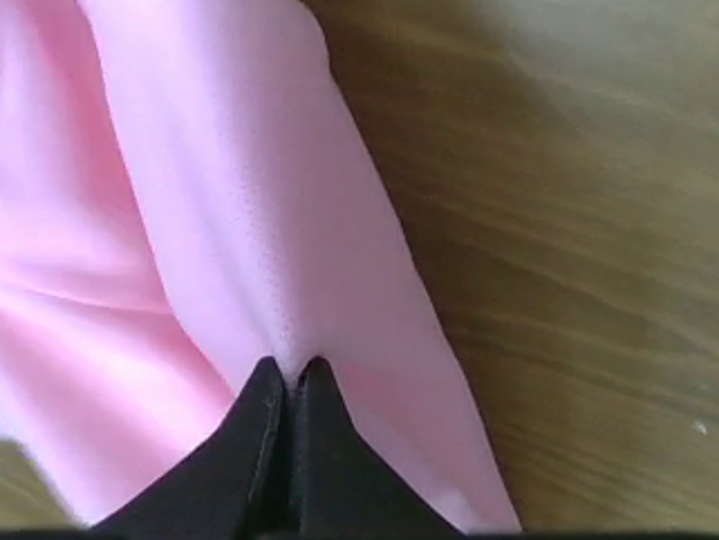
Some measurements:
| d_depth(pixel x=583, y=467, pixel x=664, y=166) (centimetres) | 3 |
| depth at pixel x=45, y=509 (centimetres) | 36 |
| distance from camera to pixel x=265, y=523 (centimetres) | 9 |
